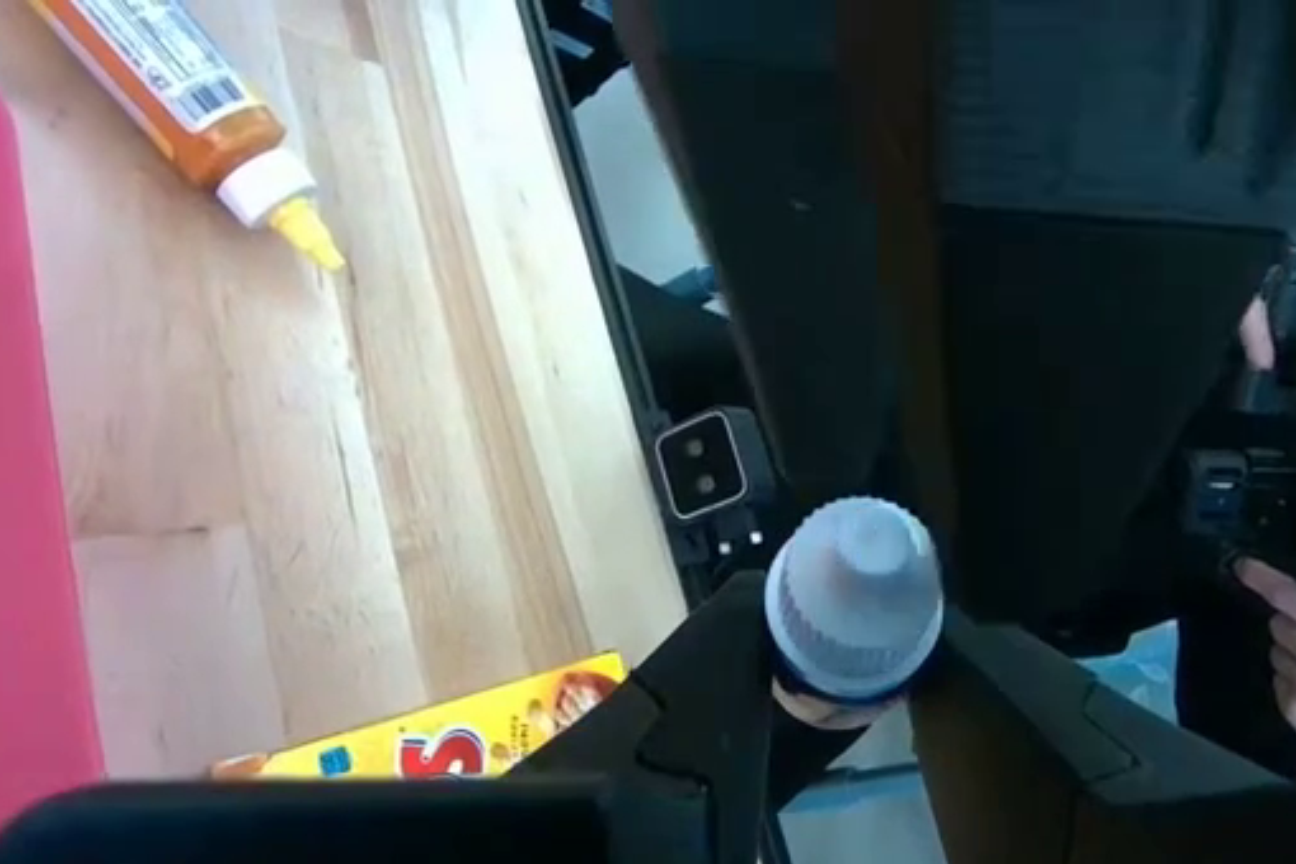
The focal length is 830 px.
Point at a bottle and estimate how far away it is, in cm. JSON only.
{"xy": [135, 39], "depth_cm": 24.6}
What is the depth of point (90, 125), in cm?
25.5
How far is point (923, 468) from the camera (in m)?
0.062
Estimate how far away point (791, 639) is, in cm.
8.6
